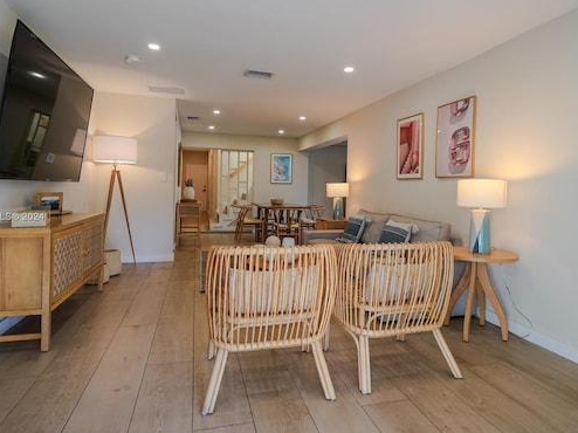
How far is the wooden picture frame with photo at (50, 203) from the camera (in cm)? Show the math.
Edges: (34, 203), (62, 203)
Actual size ≈ 23.6 cm
Apparent size = 62 - 34 = 28 px
Focal length ≈ 340 px
Distance from the camera = focal length · actual size / apparent size = 340 · 23.6 / 28 = 286.6 cm
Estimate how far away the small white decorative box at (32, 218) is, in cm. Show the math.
Edges: (10, 219), (49, 218)
Actual size ≈ 25.4 cm
Apparent size = √((49 - 10)² + (219 - 218)²) = 39 px
Distance from the camera = focal length · actual size / apparent size = 340 · 25.4 / 39 = 221.4 cm
